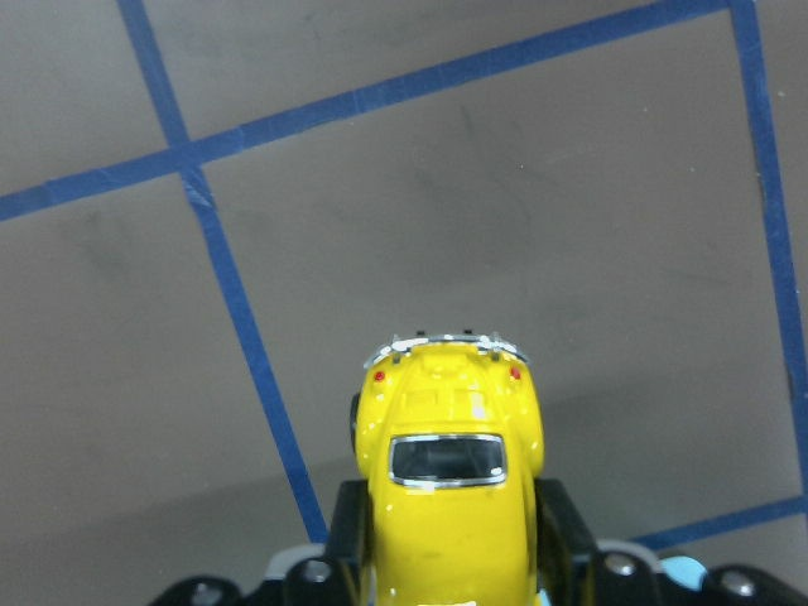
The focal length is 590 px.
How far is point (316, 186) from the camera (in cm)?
25.4
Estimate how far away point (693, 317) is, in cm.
26.5
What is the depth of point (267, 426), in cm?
27.8
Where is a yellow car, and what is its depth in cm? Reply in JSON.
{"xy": [445, 415], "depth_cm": 14.5}
